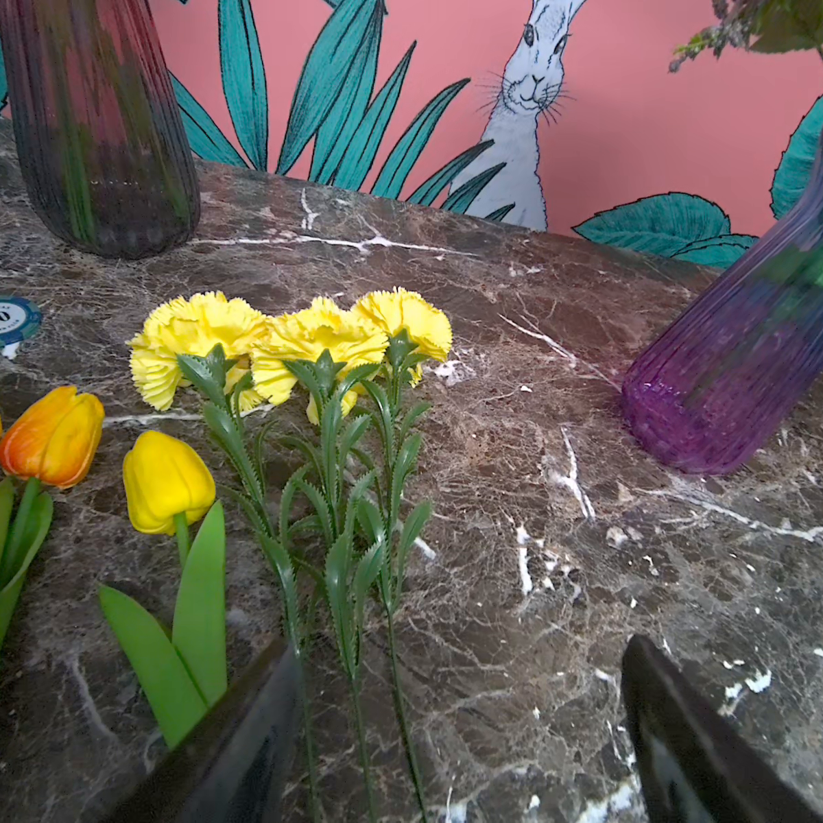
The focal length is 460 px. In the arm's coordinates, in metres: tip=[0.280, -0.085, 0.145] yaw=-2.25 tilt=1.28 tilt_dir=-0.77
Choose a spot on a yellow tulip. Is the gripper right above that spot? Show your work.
Yellow tulip: at (168, 478)
Going straight down, the gripper lands at: (360, 778)
Error right in the picture ~ -0.104 m
Error up in the picture ~ 0.091 m
Picture right, in the arm's axes = (cos(yaw), sin(yaw)) = (cos(-2.25), sin(-2.25)) = (-0.628, -0.778)
Picture up, in the arm's axes = (-sin(yaw), cos(yaw)) = (0.778, -0.628)
Move = error right * picture right + error up * picture up = -0.104 * (-0.628, -0.778) + 0.091 * (0.778, -0.628) = (0.136, 0.024) m
Target = tip + move = (0.280, -0.085) + (0.136, 0.024) = (0.416, -0.061) m
Length of the move = sqrt(0.136**2 + 0.024**2) = 0.138 m
Lined up (within 0.02 m)? 0.138 >= 0.02, so no
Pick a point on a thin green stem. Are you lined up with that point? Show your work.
Thin green stem: at (182, 518)
Going straight down, the gripper lands at: (360, 778)
Error right in the picture ~ -0.095 m
Error up in the picture ~ 0.080 m
Picture right, in the arm's axes = (cos(yaw), sin(yaw)) = (cos(-2.25), sin(-2.25)) = (-0.628, -0.778)
Picture up, in the arm's axes = (-sin(yaw), cos(yaw)) = (0.778, -0.628)
Move = error right * picture right + error up * picture up = -0.095 * (-0.628, -0.778) + 0.080 * (0.778, -0.628) = (0.122, 0.024) m
Target = tip + move = (0.280, -0.085) + (0.122, 0.024) = (0.402, -0.061) m
Length of the move = sqrt(0.122**2 + 0.024**2) = 0.124 m
Lined up (within 0.02 m)? 0.124 >= 0.02, so no
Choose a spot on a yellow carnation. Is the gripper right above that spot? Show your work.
Yellow carnation: at (319, 330)
Going straight down, the gripper lands at: (360, 778)
Error right in the picture ~ -0.059 m
Error up in the picture ~ 0.171 m
Picture right, in the arm's axes = (cos(yaw), sin(yaw)) = (cos(-2.25), sin(-2.25)) = (-0.628, -0.778)
Picture up, in the arm's axes = (-sin(yaw), cos(yaw)) = (0.778, -0.628)
Move = error right * picture right + error up * picture up = -0.059 * (-0.628, -0.778) + 0.171 * (0.778, -0.628) = (0.170, -0.061) m
Target = tip + move = (0.280, -0.085) + (0.170, -0.061) = (0.450, -0.146) m
Length of the move = sqrt(0.170**2 + (-0.061)**2) = 0.181 m
Lined up (within 0.02 m)? 0.181 >= 0.02, so no
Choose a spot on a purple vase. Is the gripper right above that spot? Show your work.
Purple vase: at (725, 372)
Going straight down, the gripper lands at: (360, 778)
Error right in the picture ~ 0.194 m
Error up in the picture ~ 0.193 m
Picture right, in the arm's axes = (cos(yaw), sin(yaw)) = (cos(-2.25), sin(-2.25)) = (-0.628, -0.778)
Picture up, in the arm's axes = (-sin(yaw), cos(yaw)) = (0.778, -0.628)
Move = error right * picture right + error up * picture up = 0.194 * (-0.628, -0.778) + 0.193 * (0.778, -0.628) = (0.028, -0.272) m
Target = tip + move = (0.280, -0.085) + (0.028, -0.272) = (0.308, -0.357) m
Length of the move = sqrt(0.028**2 + (-0.272)**2) = 0.273 m
Lined up (within 0.02 m)? 0.273 >= 0.02, so no
